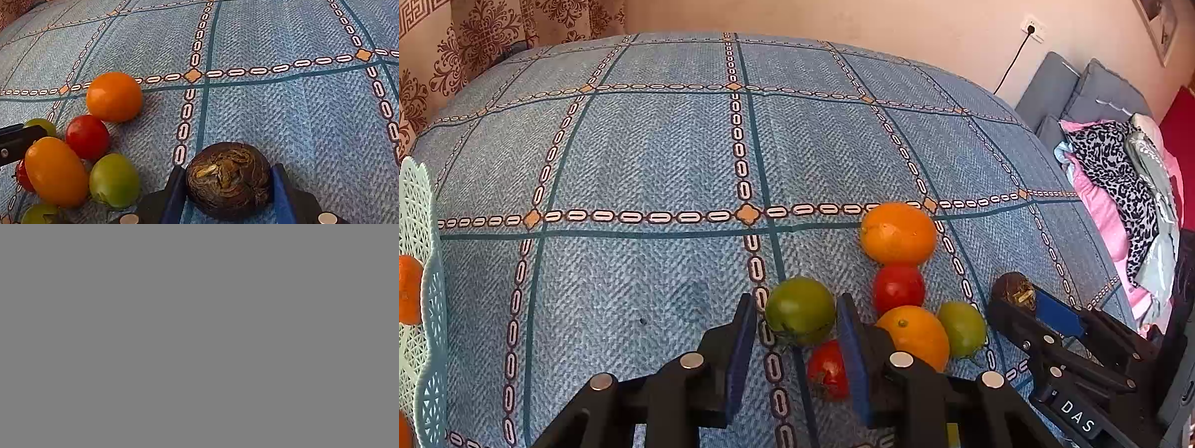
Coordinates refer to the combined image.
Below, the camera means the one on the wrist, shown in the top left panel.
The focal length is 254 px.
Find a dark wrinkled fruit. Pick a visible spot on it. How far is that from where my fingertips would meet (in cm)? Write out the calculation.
Where the fingertips would meet: pixel (230, 177), depth ≈ 12.9 cm
Dark wrinkled fruit: pixel (228, 179), depth ≈ 10.3 cm
Forward = object depth − fingertip depth = 10.3 − 12.9 = -2.6 cm
Right of the fingertips ≈ -0.1 cm
Down from the fingertips ≈ -0.6 cm
Distance = √(forward² + right² + down²) = √((-2.6)² + (-0.1)² + (-0.6)²) = 2.7 cm
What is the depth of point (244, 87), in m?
0.168
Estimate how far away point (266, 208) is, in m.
0.115
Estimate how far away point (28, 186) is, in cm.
12.0
